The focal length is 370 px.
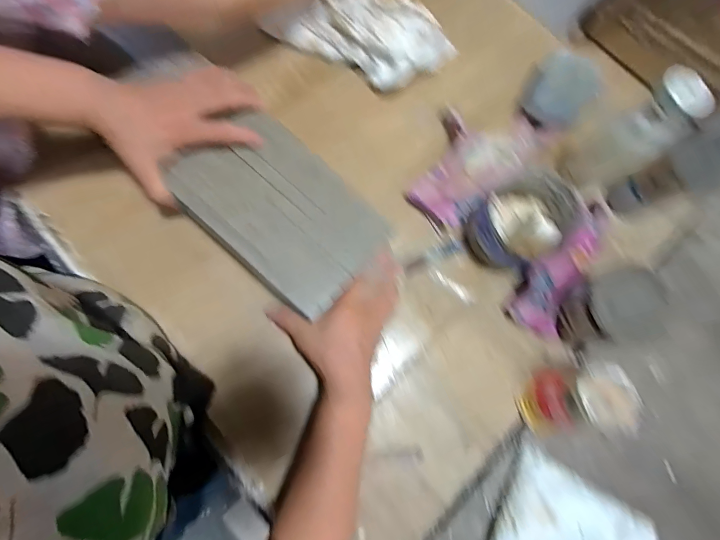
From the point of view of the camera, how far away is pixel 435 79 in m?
0.522

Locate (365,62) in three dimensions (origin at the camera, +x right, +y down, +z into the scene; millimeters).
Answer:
(8, -279, 498)

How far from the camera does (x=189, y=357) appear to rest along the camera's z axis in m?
0.410

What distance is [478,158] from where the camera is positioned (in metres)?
0.487

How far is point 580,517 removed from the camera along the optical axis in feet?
1.234

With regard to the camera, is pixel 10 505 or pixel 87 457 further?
pixel 87 457

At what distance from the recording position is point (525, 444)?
417 millimetres

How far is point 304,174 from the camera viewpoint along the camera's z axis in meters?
0.415

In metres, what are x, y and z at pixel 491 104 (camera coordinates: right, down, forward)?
(0.190, -0.240, 0.536)

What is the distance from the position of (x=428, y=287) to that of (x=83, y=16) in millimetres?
422

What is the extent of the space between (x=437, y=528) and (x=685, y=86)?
1.630 ft

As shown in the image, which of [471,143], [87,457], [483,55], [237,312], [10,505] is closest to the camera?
[10,505]

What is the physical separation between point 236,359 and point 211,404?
5.2 cm

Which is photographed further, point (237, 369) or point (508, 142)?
point (508, 142)

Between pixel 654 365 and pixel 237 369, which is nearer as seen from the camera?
pixel 237 369

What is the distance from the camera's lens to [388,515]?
1.280 ft

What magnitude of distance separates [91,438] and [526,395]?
401 millimetres

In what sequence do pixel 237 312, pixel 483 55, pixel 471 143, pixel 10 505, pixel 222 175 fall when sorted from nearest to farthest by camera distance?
pixel 10 505 < pixel 222 175 < pixel 237 312 < pixel 471 143 < pixel 483 55

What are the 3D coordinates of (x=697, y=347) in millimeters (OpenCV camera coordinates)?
(453, 105, 496)

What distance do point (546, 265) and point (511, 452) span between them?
0.217 metres

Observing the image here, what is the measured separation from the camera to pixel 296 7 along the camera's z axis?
491 millimetres

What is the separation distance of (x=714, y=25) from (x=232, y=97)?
57.9 centimetres

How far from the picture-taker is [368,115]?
1.668 ft
